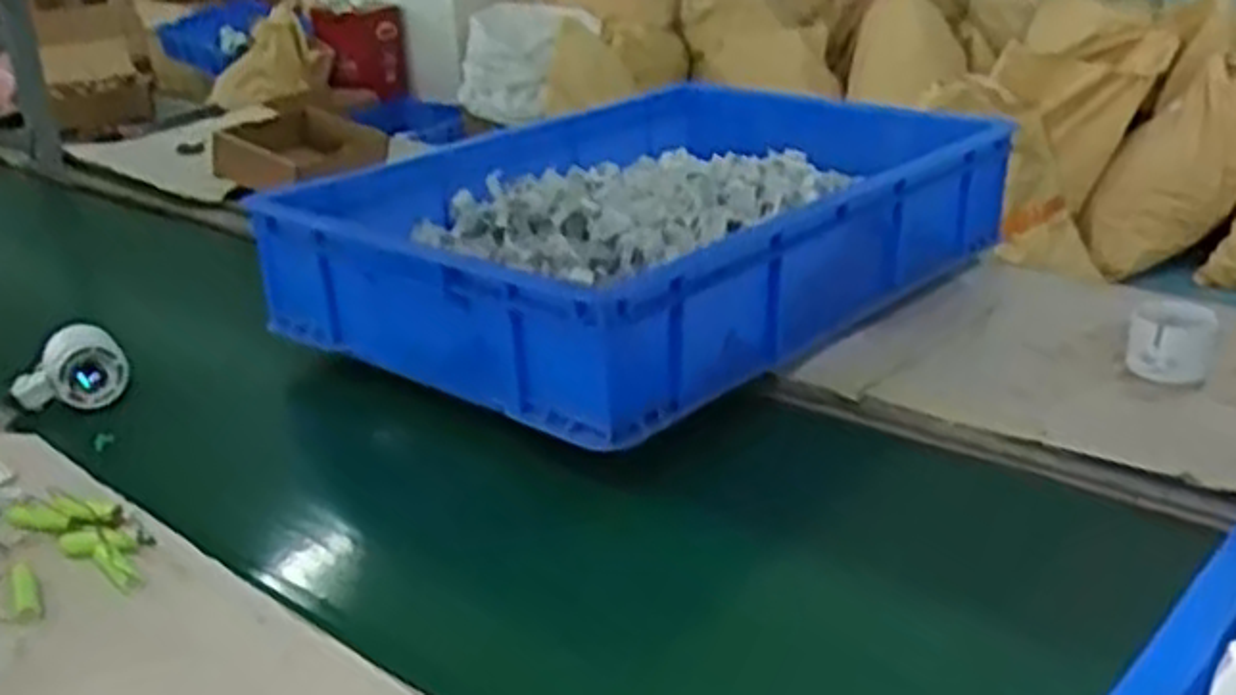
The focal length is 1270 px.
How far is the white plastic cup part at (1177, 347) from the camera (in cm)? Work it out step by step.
Edges: (1126, 340), (1215, 340)
Real size ≈ 6.6 cm
Size in pixels = 1215 − 1126 = 89 px
Depth = focal length × real size / size in pixels = 1270 × 6.6 / 89 = 94.2 cm
